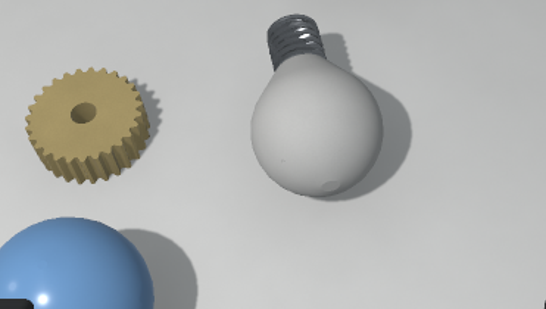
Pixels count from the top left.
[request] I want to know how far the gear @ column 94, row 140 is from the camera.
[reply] The camera sees the gear @ column 94, row 140 at a depth of 40.1 centimeters.
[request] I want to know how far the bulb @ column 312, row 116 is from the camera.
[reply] The camera sees the bulb @ column 312, row 116 at a depth of 35.3 centimeters.
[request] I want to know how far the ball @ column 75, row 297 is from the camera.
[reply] The camera sees the ball @ column 75, row 297 at a depth of 31.1 centimeters.
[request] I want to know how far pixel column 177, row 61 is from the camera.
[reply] The camera sees pixel column 177, row 61 at a depth of 44.9 centimeters.
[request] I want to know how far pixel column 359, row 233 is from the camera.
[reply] The camera sees pixel column 359, row 233 at a depth of 38.5 centimeters.
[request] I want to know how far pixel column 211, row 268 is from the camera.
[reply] The camera sees pixel column 211, row 268 at a depth of 38.2 centimeters.
